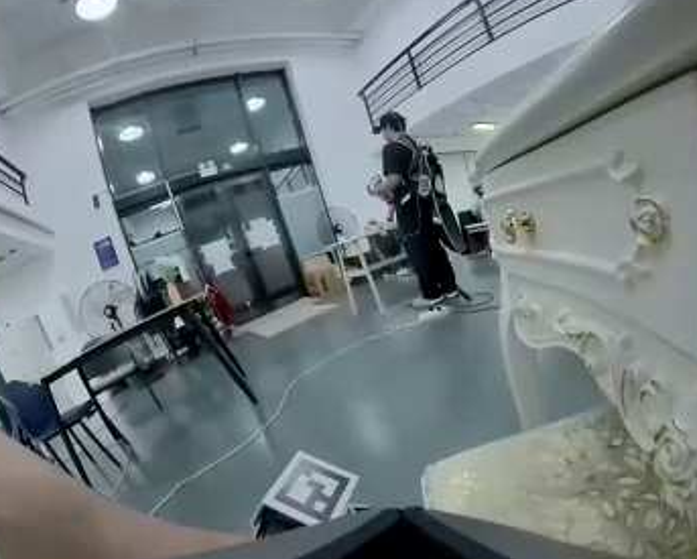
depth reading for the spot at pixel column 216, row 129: 5.40 m
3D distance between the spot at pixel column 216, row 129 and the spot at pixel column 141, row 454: 5.38 m
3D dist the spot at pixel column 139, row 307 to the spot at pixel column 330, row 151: 4.24 m
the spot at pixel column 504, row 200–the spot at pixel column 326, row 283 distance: 5.03 m
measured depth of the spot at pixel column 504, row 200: 0.31 m
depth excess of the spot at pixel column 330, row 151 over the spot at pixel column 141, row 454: 4.38 m
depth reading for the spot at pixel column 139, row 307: 4.33 m
